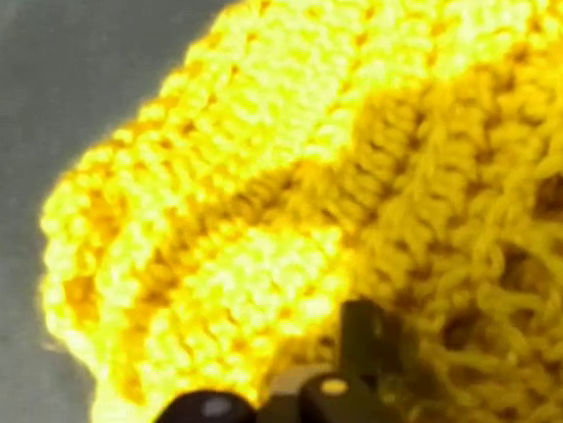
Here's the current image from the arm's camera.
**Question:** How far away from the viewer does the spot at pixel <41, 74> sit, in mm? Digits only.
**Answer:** 286

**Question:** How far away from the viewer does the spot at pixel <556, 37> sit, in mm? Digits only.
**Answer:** 148

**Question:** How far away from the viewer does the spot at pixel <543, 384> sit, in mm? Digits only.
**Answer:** 132

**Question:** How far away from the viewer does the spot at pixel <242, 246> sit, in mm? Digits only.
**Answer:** 165

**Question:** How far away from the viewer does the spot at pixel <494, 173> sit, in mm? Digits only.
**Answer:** 145

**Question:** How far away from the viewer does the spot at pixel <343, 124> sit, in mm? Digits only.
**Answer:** 163

